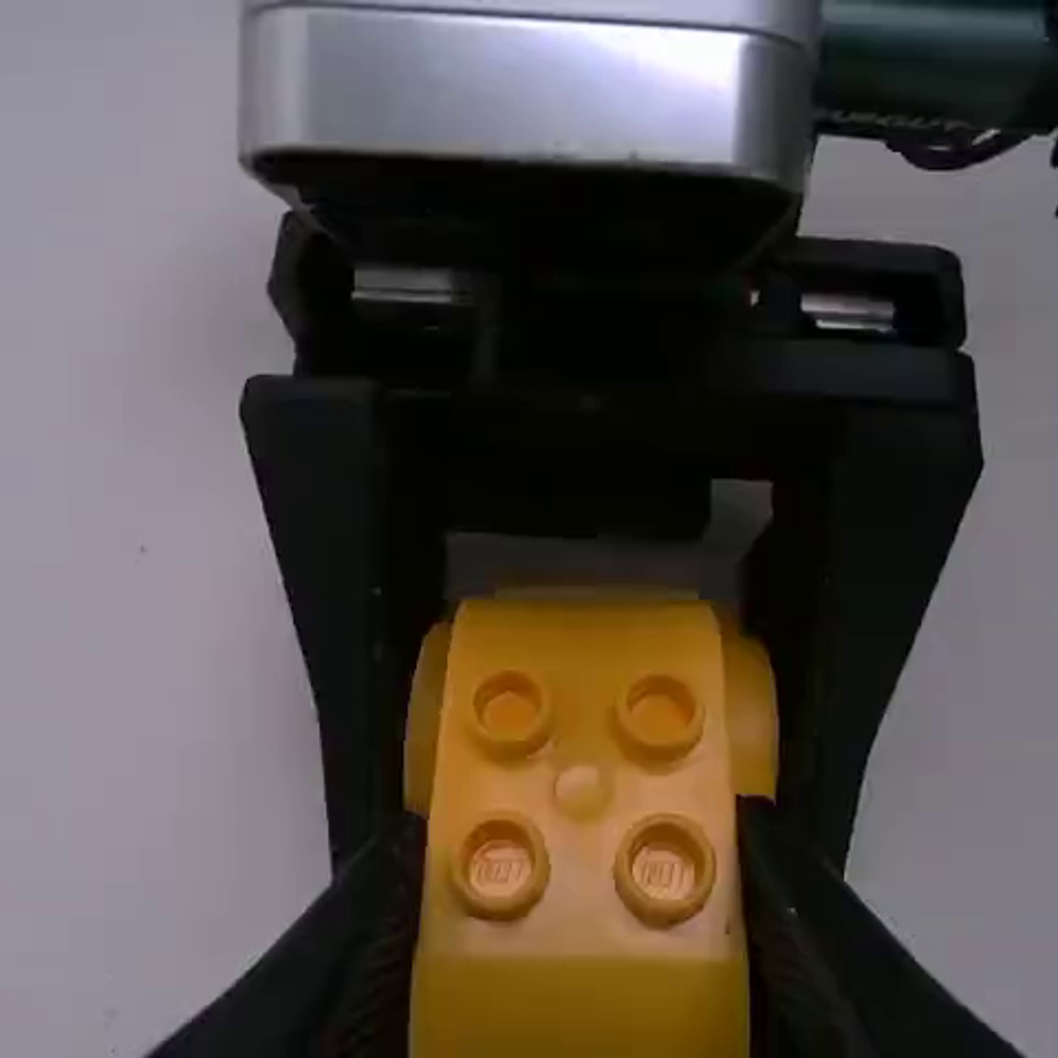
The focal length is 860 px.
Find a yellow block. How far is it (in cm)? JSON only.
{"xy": [589, 737], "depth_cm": 9.3}
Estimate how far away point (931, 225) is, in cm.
26.7
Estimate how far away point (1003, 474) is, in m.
0.204
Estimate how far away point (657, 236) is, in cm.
8.5
